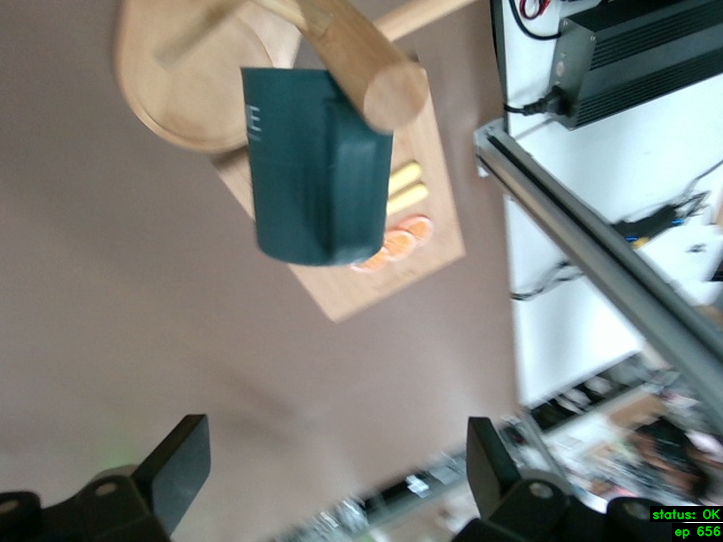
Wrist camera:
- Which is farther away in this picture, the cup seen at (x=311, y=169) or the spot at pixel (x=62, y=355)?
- the spot at pixel (x=62, y=355)
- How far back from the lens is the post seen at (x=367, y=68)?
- roughly 14.3 centimeters
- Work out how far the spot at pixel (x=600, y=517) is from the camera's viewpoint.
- roughly 10.0 centimeters
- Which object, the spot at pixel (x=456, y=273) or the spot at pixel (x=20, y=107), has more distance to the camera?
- the spot at pixel (x=456, y=273)
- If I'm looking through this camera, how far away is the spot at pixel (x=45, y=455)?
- roughly 70.2 centimeters
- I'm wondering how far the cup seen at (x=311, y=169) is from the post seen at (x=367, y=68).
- roughly 5.4 centimeters
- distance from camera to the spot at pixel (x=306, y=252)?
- roughly 20.9 centimeters
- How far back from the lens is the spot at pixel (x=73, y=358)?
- roughly 57.5 centimeters
